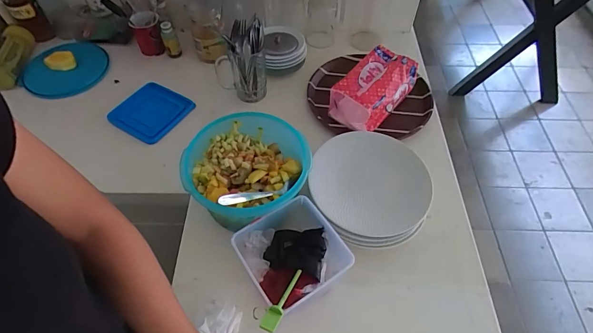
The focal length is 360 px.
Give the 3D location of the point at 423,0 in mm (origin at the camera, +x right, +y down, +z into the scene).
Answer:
(909, -1188, 2577)

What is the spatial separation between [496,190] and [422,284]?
51.04 inches

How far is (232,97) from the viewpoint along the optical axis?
798 mm

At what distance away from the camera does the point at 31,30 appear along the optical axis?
0.893 m

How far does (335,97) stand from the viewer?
29.18 inches

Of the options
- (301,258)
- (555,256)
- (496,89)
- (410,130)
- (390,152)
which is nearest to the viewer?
(301,258)

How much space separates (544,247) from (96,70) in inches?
67.23

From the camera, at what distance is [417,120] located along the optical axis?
2.584 feet

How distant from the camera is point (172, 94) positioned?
80.9 cm

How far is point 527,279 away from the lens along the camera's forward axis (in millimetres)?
1387

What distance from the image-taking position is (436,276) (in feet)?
1.959

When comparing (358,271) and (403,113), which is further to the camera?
(403,113)

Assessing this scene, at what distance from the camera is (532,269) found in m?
1.418

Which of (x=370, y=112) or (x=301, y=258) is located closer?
(x=301, y=258)

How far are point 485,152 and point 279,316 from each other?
1.688 metres

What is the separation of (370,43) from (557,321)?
1.201 meters

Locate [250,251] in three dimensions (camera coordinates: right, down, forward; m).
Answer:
(-0.071, 0.130, 0.554)

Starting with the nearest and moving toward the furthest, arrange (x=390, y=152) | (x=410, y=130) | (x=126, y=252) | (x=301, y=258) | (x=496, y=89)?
(x=126, y=252), (x=301, y=258), (x=390, y=152), (x=410, y=130), (x=496, y=89)

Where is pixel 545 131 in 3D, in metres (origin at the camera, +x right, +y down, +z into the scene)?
(1.310, -0.186, 1.897)

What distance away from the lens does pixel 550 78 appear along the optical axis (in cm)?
188.6

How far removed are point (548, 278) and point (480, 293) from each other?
1.098 metres

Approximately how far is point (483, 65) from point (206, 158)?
5.735ft

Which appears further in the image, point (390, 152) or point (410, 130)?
point (410, 130)
